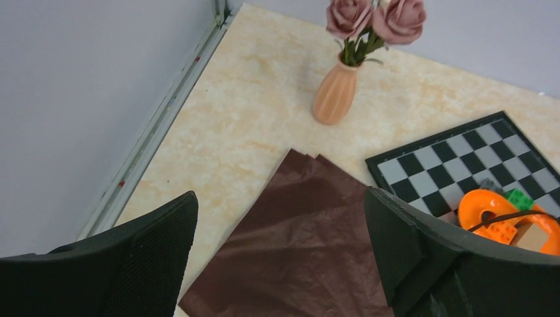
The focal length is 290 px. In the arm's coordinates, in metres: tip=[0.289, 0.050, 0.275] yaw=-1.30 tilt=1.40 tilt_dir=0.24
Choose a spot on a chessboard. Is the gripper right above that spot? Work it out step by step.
Chessboard: pixel (430, 171)
Where the gripper would land: (259, 271)
Error right in the picture ~ 0.263 m
Error up in the picture ~ 0.150 m
Picture right, in the arm's axes = (cos(yaw), sin(yaw)) = (cos(-1.30), sin(-1.30)) = (0.267, -0.964)
Picture up, in the arm's axes = (-sin(yaw), cos(yaw)) = (0.964, 0.267)
Move = error right * picture right + error up * picture up = 0.263 * (0.267, -0.964) + 0.150 * (0.964, 0.267) = (0.215, -0.213) m
Target = tip + move = (0.289, 0.050) + (0.215, -0.213) = (0.504, -0.163) m
Distance to move = sqrt(0.215**2 + (-0.213)**2) = 0.303 m
Lined up (within 0.02 m)? 0.303 >= 0.02, so no
